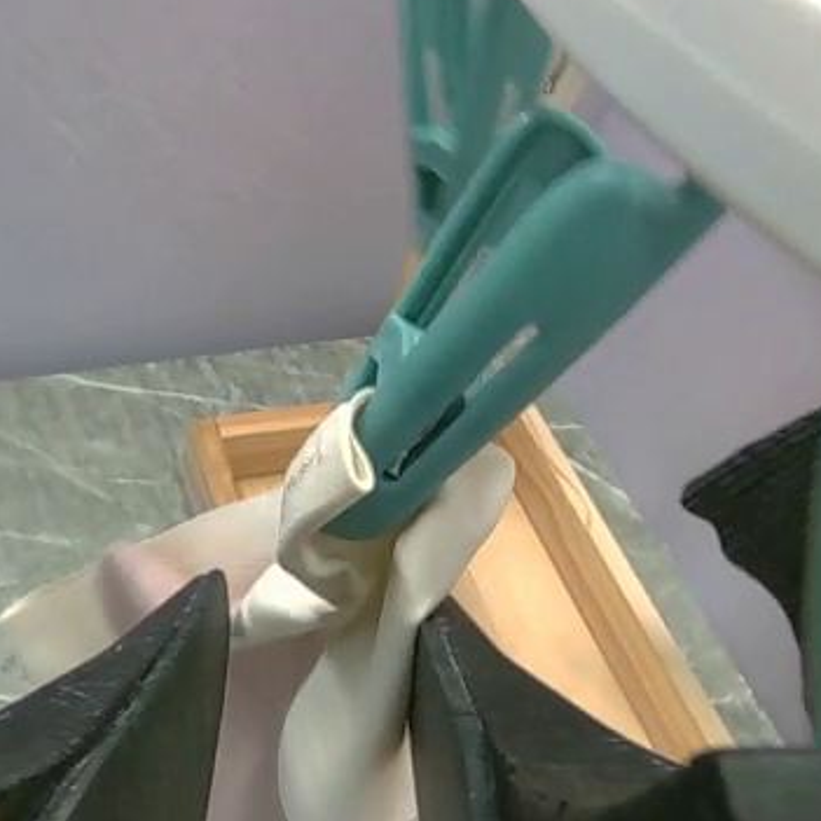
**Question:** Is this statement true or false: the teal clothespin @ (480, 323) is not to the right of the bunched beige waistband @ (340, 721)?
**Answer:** False

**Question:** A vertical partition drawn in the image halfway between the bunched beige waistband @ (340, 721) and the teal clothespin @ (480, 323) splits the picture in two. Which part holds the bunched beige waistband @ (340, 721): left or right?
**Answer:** Left

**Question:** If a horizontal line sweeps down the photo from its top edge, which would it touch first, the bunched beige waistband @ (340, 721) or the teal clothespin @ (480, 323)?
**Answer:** The teal clothespin

